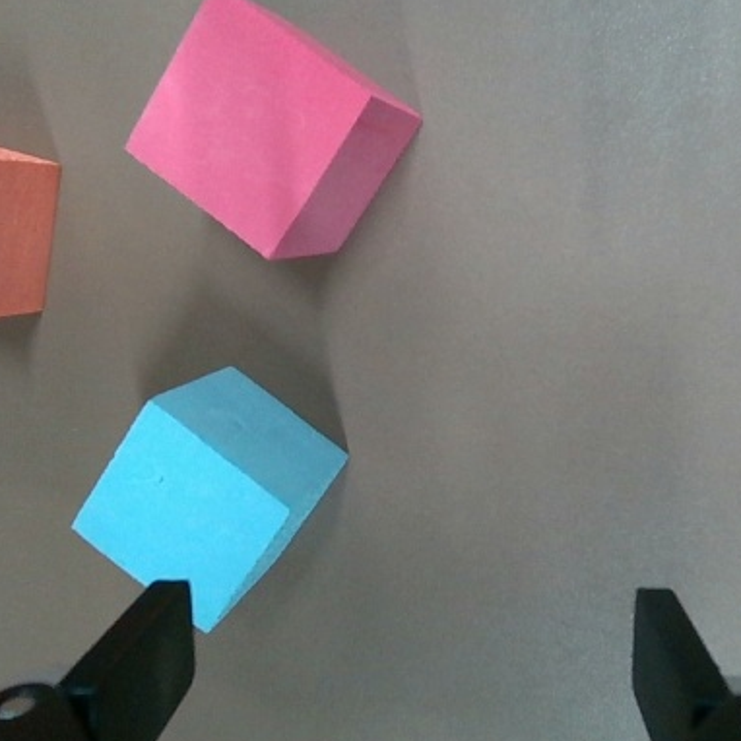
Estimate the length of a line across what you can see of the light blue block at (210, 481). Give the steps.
True size ≈ 8.0 cm
Edge pixels: (136, 579), (274, 399)
Apparent size = √((274 - 136)² + (579 - 399)²) = 227 px
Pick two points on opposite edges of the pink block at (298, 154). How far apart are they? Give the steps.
True size ≈ 8.0 cm
Edge pixels: (168, 67), (369, 202)
Apparent size = √((369 - 168)² + (202 - 67)²) = 242 px
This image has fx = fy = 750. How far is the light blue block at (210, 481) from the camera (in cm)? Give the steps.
Depth = focal length × true size / apparent size = 750 × 8.0 / 227 = 26.4 cm
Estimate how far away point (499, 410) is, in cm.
28.8
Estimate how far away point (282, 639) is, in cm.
32.0
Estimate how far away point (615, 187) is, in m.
0.267
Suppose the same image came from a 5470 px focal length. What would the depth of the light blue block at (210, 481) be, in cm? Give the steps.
Depth = focal length × true size / apparent size = 5470 × 8.0 / 227 = 192.8 cm
